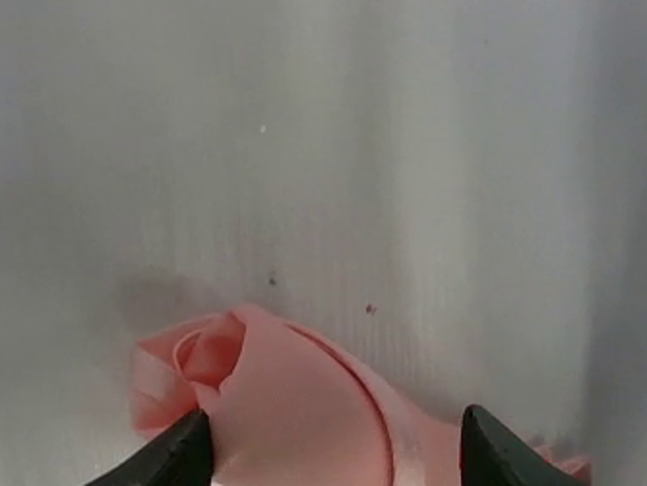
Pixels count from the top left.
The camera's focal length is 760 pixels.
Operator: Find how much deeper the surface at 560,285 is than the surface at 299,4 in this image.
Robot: 46mm
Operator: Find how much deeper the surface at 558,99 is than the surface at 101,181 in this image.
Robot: 56mm
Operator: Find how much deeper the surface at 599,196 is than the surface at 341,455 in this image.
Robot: 69mm
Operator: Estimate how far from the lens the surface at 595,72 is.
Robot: 228mm
